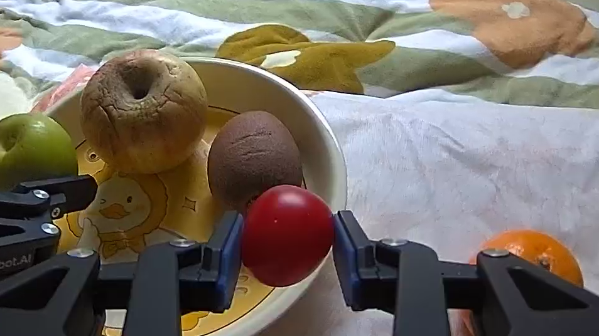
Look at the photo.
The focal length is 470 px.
Q1. Quick one: is the red fruit at [290, 225] under 1 cm wide?
A1. no

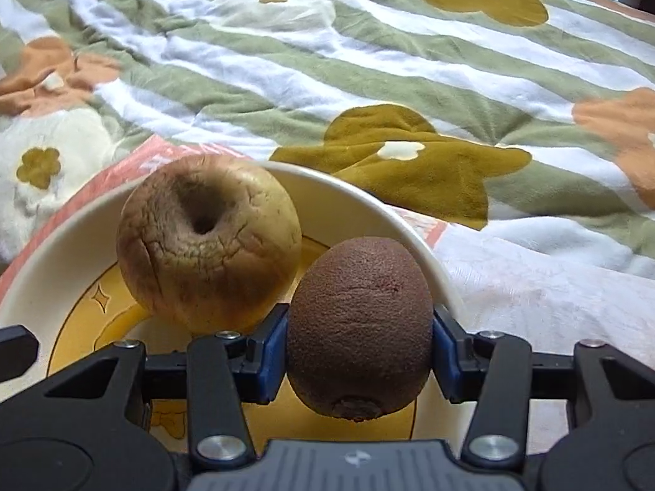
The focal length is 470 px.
Q2. Quick one: is the brown fruit at [361, 305] under 9.2 cm wide?
A2. yes

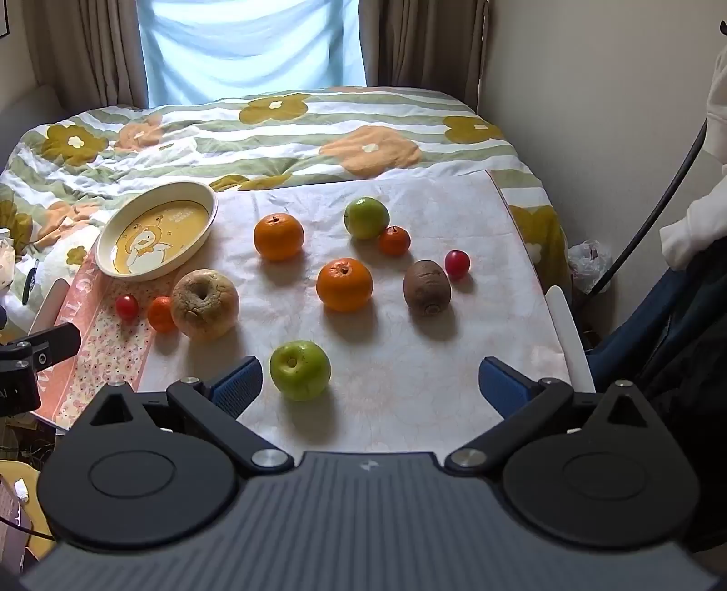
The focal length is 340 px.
Q3. Quick one: is the green apple at [299, 364] under 3 cm wide?
A3. no

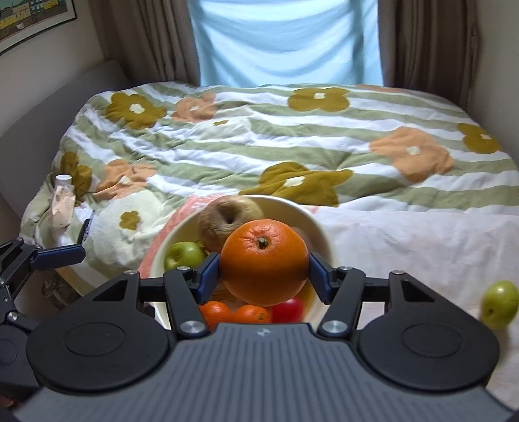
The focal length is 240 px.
Q4. Quick one: is the large round orange at [263, 258] under 2 cm wide?
A4. no

